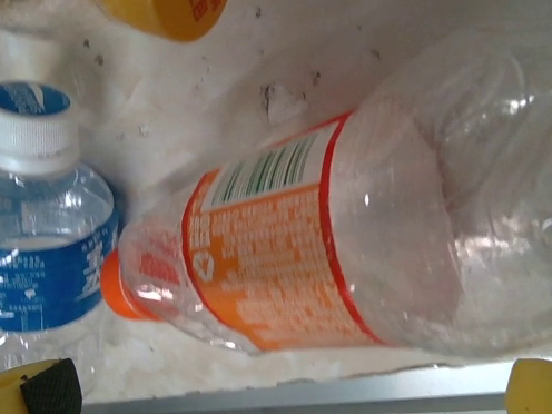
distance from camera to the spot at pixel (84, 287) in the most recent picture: 7 in.
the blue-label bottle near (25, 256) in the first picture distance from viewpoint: 6 in.
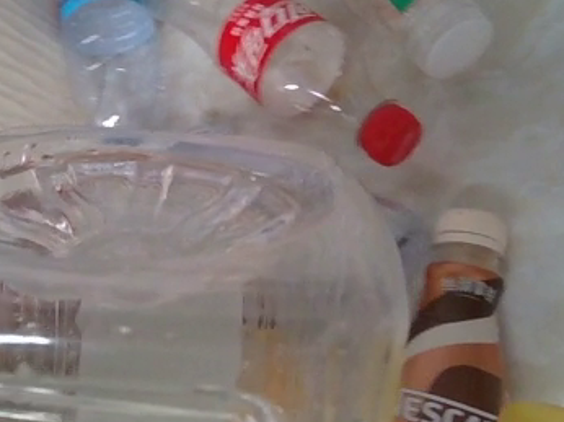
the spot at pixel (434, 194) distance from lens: 14 in.
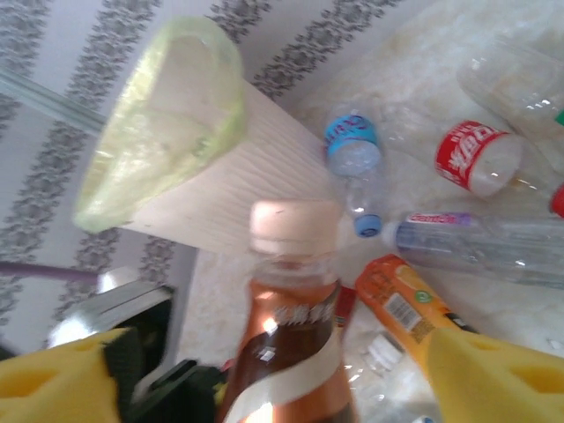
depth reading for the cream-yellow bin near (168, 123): 13 in.
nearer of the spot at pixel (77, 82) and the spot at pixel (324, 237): The spot at pixel (324, 237).
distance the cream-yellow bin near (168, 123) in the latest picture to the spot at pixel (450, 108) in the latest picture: 13 in.
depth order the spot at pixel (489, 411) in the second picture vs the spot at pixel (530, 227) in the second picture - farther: The spot at pixel (530, 227) in the second picture.
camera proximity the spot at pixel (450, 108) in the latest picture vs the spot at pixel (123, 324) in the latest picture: The spot at pixel (123, 324) in the latest picture.
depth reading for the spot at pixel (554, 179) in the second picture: 13 in.
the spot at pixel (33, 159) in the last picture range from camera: 28 in.
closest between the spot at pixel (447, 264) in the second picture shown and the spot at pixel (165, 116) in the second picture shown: The spot at pixel (447, 264) in the second picture shown.
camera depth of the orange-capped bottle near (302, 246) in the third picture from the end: 3 in.
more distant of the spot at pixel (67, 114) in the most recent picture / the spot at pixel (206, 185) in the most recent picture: The spot at pixel (67, 114) in the most recent picture.
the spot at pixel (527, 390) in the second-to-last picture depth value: 12 in.
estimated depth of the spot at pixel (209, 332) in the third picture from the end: 4 in.
